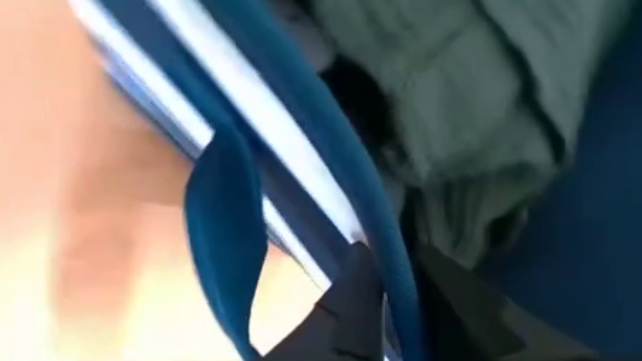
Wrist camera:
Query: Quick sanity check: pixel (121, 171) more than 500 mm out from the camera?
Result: nope
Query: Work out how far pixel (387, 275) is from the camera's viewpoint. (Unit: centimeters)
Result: 8.4 cm
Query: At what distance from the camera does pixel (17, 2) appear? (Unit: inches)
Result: 10.7 in
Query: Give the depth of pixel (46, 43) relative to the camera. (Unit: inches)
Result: 10.9 in
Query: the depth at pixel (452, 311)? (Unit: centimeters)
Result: 7.1 cm
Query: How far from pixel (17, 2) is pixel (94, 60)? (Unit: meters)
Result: 0.047 m
